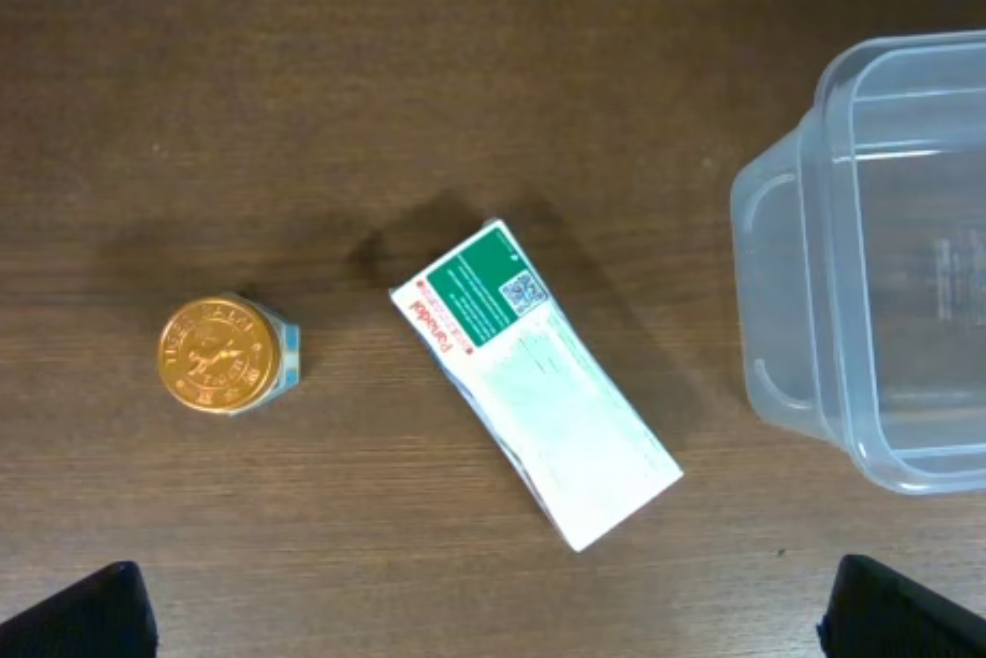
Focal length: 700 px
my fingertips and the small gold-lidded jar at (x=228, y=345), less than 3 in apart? no
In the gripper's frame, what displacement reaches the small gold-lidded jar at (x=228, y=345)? left by 3.5 in, down by 1.1 in, forward by 5.5 in
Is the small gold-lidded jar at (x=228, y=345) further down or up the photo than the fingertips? up
